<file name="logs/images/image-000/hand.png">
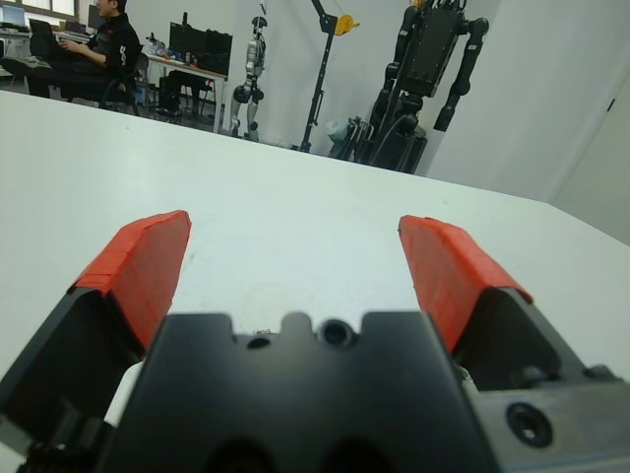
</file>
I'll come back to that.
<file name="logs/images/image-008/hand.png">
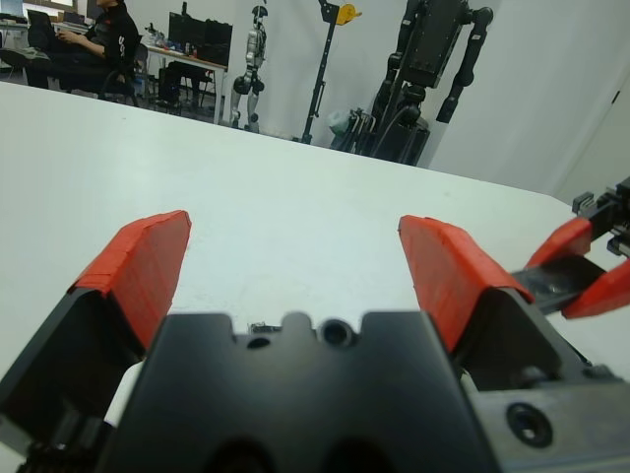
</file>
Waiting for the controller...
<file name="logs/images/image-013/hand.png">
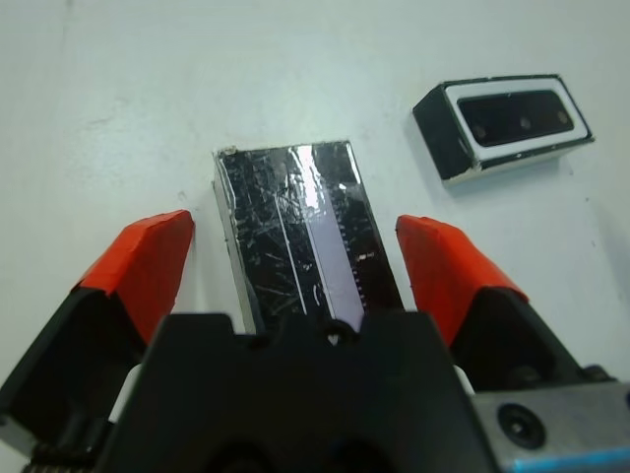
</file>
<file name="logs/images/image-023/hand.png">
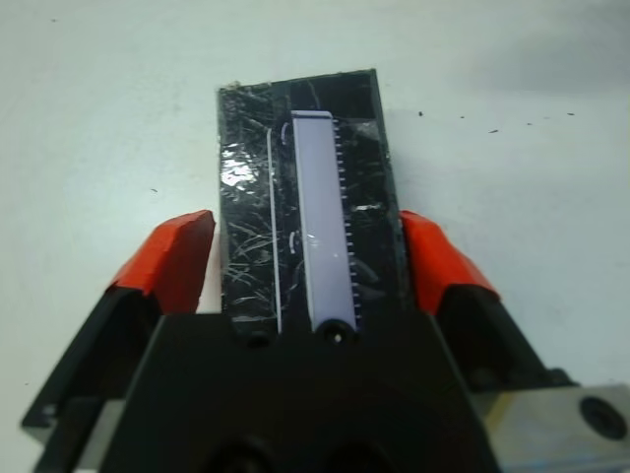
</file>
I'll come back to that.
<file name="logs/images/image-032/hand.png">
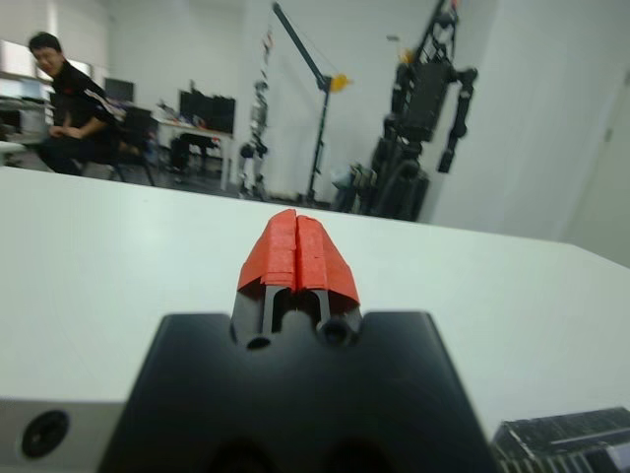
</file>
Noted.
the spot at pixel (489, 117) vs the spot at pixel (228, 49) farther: the spot at pixel (228, 49)
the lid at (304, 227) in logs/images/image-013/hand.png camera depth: 0.13 metres
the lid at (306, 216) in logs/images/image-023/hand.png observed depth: 0.10 metres
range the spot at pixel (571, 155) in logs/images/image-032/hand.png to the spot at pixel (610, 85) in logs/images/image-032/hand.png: 0.51 metres
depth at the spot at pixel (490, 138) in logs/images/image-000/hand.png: 2.26 metres
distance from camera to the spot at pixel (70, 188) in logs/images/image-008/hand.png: 0.34 metres
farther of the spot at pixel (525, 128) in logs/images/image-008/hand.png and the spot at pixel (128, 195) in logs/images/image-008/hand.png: the spot at pixel (525, 128) in logs/images/image-008/hand.png
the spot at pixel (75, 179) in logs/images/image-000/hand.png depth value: 0.37 metres
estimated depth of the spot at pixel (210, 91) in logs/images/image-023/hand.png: 0.17 metres
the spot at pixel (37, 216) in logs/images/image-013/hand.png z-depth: 0.14 metres
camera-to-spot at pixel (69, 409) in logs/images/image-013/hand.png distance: 0.06 metres
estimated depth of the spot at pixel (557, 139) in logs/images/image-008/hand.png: 2.23 metres
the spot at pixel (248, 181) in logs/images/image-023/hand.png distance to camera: 0.11 metres
